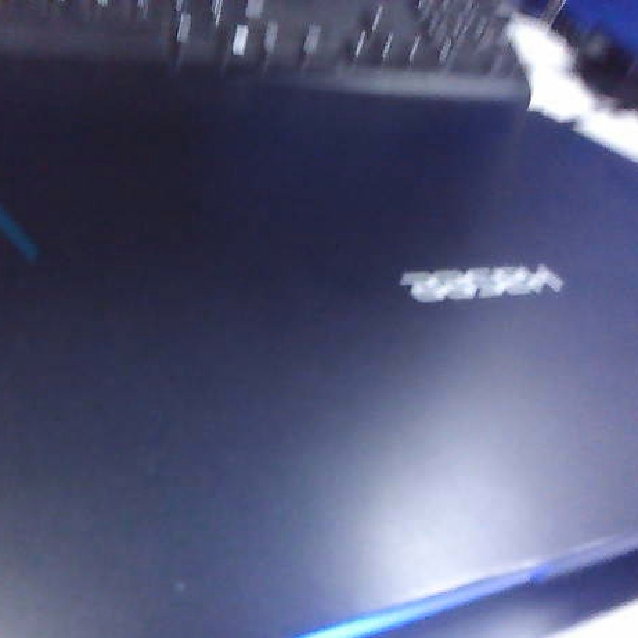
left or right from the jaws to the pale logo ... right
fingers to the pale logo forward along the approach axis (centimeters) ... 17
